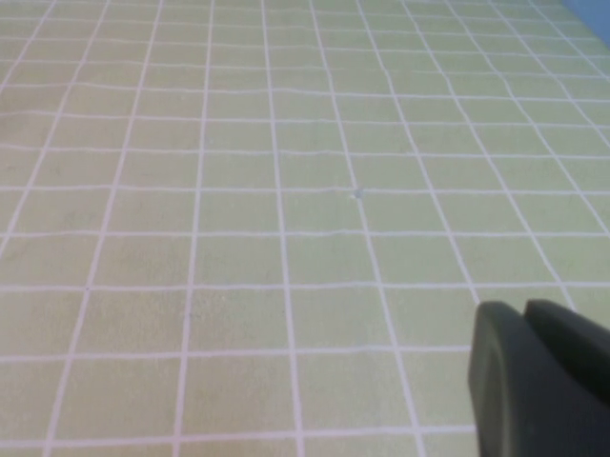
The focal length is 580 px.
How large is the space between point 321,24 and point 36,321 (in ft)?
1.271

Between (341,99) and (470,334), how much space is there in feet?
0.747

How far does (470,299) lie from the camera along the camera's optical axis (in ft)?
1.004

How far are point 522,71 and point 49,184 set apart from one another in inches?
15.32

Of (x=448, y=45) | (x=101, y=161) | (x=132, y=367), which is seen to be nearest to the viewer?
(x=132, y=367)

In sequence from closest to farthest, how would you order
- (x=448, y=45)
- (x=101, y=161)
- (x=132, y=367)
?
1. (x=132, y=367)
2. (x=101, y=161)
3. (x=448, y=45)

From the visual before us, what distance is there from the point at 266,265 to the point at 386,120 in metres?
0.175

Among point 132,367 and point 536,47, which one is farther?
point 536,47

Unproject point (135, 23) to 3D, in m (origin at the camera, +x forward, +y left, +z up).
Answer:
(0.514, 0.147, 0.192)

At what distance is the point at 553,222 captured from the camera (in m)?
0.358

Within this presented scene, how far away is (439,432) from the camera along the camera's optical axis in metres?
0.249

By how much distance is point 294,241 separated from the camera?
32.7cm

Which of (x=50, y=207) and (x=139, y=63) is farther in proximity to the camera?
(x=139, y=63)

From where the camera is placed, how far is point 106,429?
0.781 feet

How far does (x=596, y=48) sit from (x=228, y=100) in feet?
1.182

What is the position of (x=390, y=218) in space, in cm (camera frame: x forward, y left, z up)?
(34.8, -5.2, 1.3)

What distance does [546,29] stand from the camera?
0.573 m

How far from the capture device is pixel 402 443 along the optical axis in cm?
24.4

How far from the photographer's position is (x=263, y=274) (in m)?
0.306

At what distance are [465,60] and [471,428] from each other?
0.359 metres

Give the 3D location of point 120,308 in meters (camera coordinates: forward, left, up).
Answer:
(0.283, 0.089, -0.033)

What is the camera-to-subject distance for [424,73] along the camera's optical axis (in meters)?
0.485

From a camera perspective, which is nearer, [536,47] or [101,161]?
[101,161]
